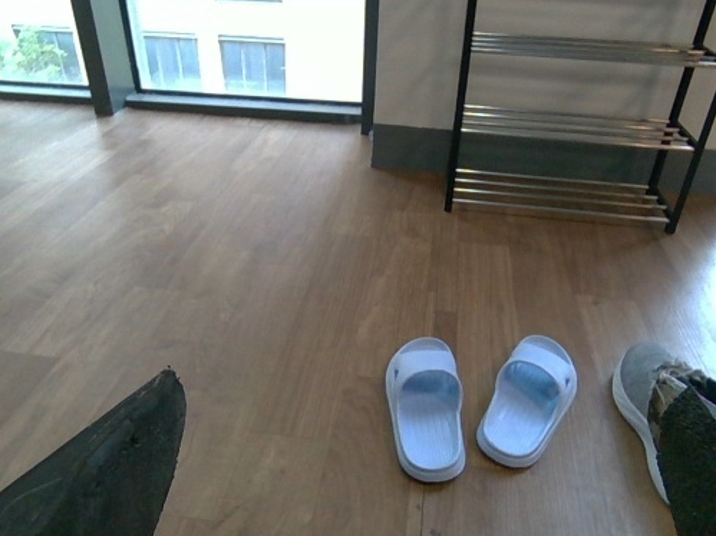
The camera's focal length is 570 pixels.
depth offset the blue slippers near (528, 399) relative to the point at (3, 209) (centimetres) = -53
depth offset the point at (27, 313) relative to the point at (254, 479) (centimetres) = 27
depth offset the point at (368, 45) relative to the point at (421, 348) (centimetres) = 78
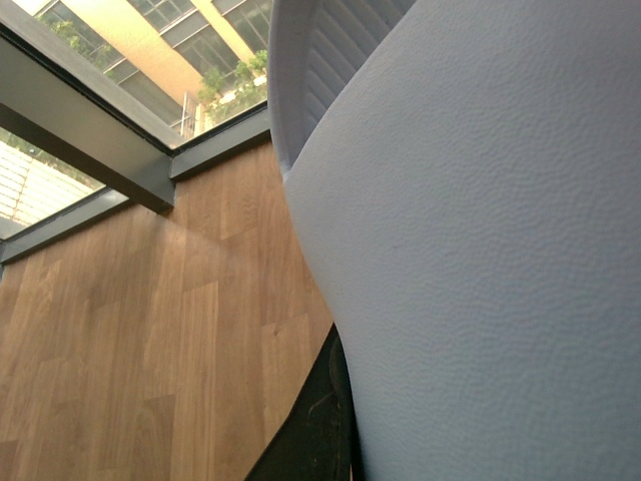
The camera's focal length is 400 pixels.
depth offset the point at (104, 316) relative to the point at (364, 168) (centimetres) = 96
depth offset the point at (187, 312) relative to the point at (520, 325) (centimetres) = 82
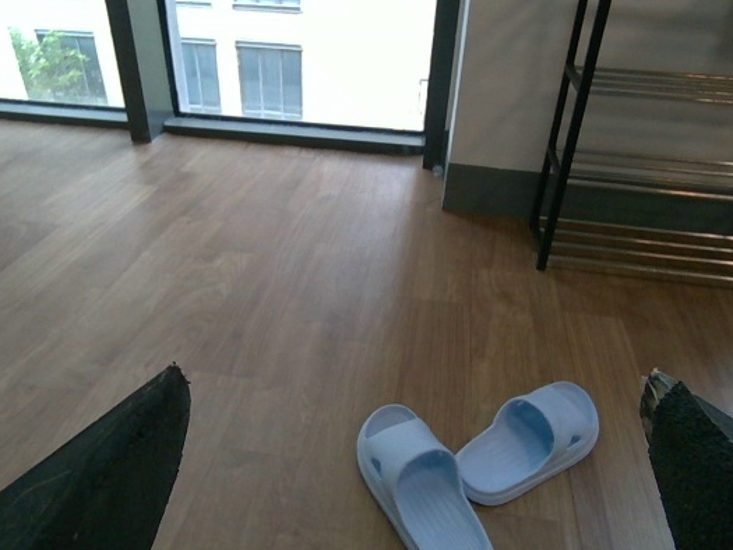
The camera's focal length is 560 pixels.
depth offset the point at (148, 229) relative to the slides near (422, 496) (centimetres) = 57
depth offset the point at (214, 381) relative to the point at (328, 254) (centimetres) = -31
